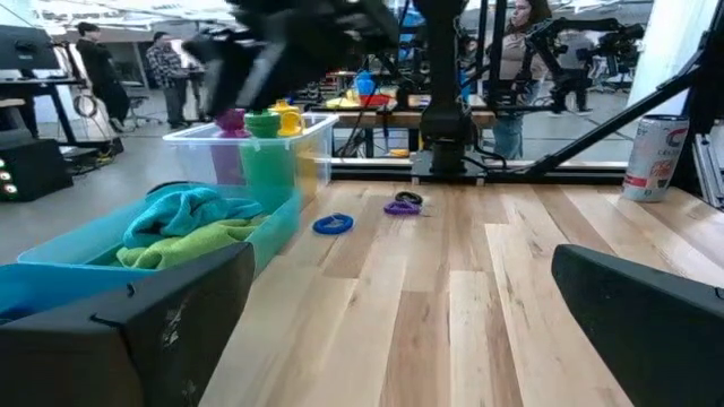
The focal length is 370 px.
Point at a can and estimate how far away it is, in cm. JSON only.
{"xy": [662, 131], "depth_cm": 61.1}
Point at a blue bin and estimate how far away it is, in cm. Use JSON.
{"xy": [88, 244], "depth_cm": 44.9}
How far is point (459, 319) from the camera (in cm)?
37.2
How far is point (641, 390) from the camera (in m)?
0.071
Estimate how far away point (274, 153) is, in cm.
57.8
